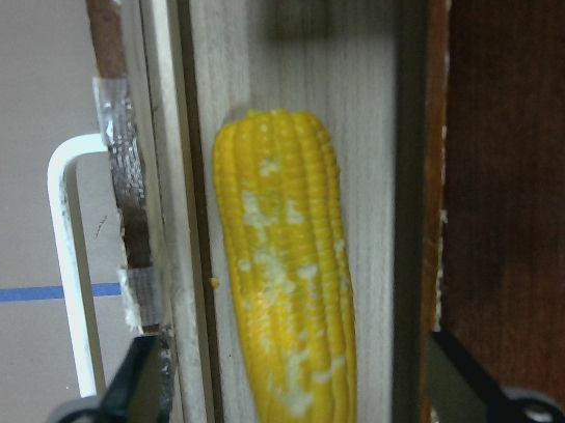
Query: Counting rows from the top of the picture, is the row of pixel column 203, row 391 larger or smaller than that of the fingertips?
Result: Larger.
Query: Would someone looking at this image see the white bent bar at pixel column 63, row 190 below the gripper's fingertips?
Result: No.
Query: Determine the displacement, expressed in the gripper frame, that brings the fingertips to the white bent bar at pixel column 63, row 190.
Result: Left by 8.6 cm / up by 4.9 cm / forward by 3.2 cm.
